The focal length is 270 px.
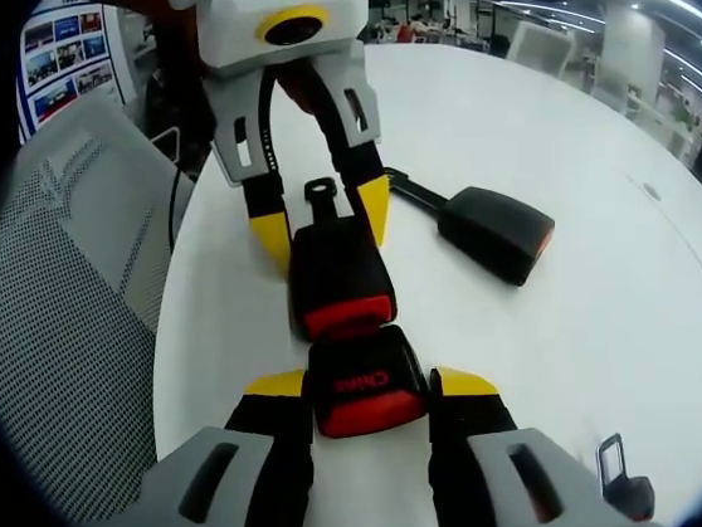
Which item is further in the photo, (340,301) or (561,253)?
(561,253)

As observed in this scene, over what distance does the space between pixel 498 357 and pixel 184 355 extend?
0.637 ft

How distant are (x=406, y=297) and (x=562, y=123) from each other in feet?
1.618

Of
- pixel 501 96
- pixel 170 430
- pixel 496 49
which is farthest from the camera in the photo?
pixel 496 49

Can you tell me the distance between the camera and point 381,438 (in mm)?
108

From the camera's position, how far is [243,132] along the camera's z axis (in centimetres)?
12.8

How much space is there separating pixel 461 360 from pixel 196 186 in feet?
1.085

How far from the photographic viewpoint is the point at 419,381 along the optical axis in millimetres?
105

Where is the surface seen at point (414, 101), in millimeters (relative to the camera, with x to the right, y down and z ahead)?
(107, -278, 385)

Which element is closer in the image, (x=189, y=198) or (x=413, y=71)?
(x=189, y=198)

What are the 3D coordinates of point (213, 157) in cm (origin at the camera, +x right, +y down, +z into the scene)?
(-20.4, -15.3, 33.1)

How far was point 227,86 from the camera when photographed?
0.105m

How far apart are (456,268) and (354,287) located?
0.246ft

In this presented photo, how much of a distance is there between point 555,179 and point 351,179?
23.6cm

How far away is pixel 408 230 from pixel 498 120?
11.90 inches

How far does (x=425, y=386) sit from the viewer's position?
0.105 m

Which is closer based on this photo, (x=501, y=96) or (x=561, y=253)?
(x=561, y=253)

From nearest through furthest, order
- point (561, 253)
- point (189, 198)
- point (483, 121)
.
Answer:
point (561, 253), point (189, 198), point (483, 121)

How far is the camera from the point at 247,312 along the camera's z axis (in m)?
0.163

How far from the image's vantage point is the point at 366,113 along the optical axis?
0.143 meters

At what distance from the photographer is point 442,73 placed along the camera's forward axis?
553 millimetres

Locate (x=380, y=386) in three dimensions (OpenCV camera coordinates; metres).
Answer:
(0.012, 0.051, 0.102)

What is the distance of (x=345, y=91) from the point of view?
0.433ft
